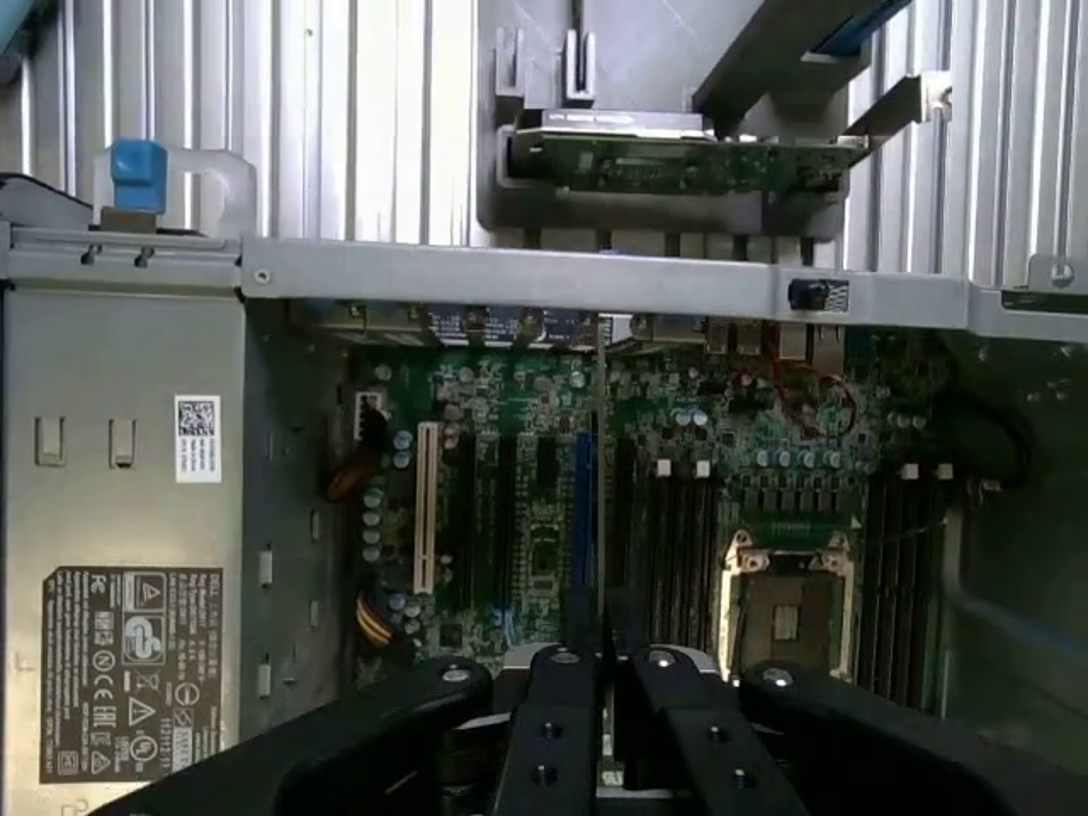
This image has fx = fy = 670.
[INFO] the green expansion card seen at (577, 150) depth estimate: 0.302m.
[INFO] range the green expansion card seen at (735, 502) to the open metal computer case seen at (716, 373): 0.072m.
